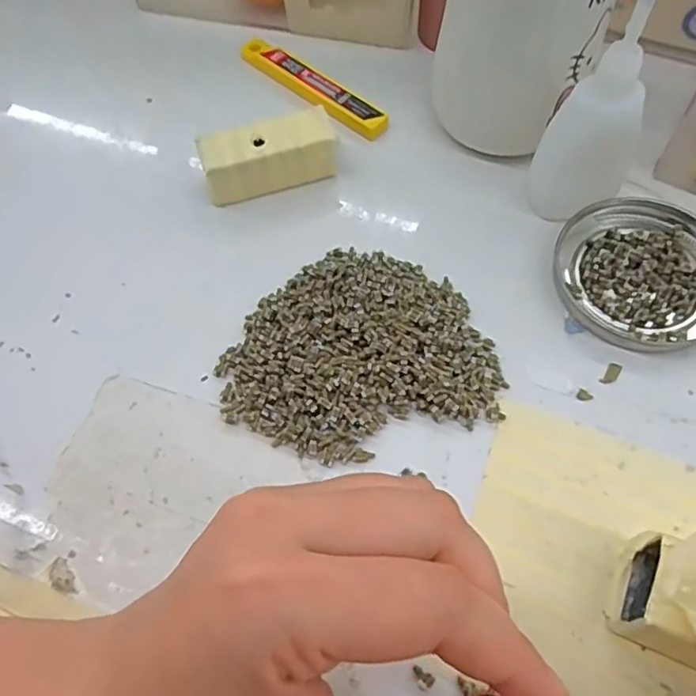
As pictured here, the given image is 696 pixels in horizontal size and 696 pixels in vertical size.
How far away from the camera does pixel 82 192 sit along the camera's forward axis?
316mm

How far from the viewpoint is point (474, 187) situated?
0.318m

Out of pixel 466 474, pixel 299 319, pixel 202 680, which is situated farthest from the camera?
pixel 299 319

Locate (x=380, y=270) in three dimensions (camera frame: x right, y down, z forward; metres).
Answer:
(0.015, -0.036, 0.289)

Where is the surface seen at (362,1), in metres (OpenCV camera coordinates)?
(0.008, -0.196, 0.352)

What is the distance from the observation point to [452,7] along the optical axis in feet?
0.936

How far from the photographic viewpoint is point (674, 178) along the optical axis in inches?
12.26

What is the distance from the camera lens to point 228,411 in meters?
0.258

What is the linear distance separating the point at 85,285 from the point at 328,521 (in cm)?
20.5

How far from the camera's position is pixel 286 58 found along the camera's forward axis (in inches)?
13.93

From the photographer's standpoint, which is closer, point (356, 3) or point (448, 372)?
point (448, 372)

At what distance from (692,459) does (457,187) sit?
166 mm

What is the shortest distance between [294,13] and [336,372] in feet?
0.777

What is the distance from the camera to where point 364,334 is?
0.878 ft

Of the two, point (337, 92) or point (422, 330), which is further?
point (337, 92)

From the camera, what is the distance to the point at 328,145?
0.988ft

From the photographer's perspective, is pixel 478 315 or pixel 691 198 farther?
pixel 691 198

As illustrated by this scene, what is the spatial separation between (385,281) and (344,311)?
0.99 inches

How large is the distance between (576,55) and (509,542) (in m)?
0.208

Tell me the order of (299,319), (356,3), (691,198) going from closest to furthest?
(299,319) < (691,198) < (356,3)

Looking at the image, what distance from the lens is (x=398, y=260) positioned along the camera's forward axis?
29.3cm

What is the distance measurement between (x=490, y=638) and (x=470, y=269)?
0.189 meters

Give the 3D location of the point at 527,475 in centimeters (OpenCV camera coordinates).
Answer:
(7.1, 5.0, 24.6)
